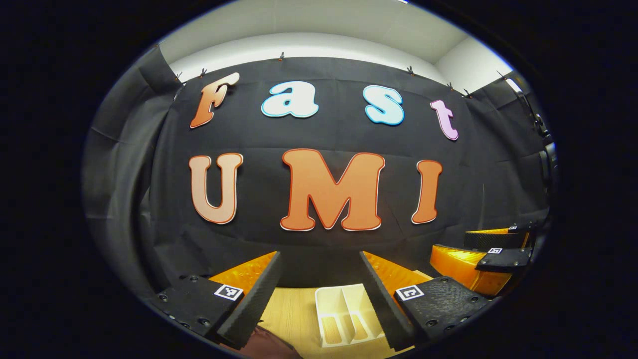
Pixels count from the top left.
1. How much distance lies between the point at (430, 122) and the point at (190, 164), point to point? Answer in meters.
1.161
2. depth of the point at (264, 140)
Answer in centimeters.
55.7
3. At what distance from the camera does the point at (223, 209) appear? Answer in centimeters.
54.6
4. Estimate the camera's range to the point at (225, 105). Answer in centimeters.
56.0
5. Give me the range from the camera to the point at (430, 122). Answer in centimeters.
58.5
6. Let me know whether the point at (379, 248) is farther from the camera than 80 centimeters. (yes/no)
no
